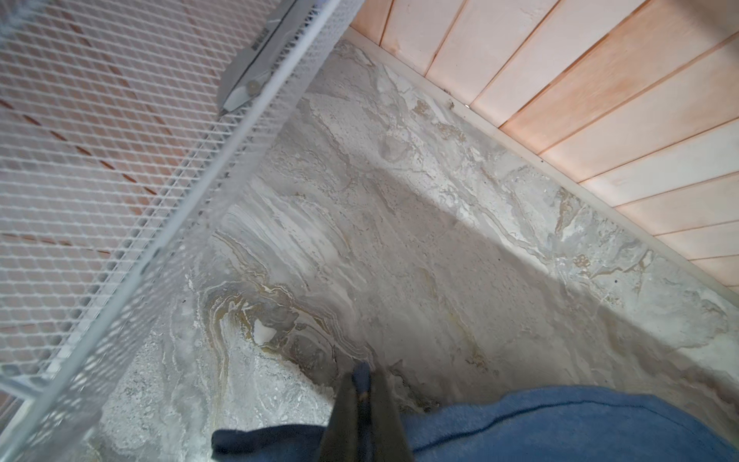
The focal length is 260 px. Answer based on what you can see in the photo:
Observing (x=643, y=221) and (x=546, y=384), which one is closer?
(x=546, y=384)

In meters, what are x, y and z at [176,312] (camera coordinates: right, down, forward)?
(-0.163, 0.062, 0.227)

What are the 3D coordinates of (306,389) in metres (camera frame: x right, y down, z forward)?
(-0.052, 0.131, 0.237)

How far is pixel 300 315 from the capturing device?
0.806ft

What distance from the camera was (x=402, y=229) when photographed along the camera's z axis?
0.278m

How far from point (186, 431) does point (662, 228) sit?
58.1cm

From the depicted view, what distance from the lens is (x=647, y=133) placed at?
25.8 cm

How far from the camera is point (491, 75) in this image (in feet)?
0.892

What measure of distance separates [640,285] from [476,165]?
259 mm

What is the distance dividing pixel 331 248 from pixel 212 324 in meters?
0.123

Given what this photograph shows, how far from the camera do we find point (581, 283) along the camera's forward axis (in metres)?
0.311

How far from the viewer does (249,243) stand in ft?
0.810

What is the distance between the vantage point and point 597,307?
1.020ft

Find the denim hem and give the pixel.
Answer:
(560, 424)

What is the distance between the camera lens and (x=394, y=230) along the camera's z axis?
27.6 cm

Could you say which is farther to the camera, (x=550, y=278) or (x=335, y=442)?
(x=550, y=278)

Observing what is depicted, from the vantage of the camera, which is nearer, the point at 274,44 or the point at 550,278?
the point at 274,44

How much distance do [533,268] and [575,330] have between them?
0.082 metres
